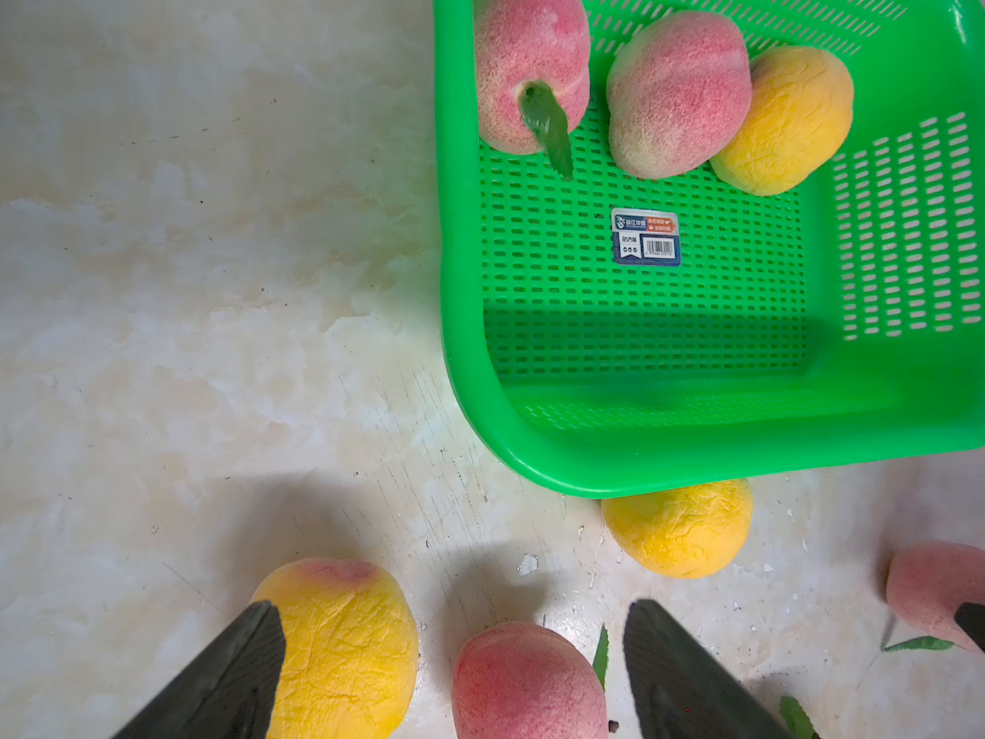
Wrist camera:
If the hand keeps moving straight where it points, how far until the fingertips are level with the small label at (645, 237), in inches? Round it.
9in forward.
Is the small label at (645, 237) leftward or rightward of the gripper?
My answer: right.
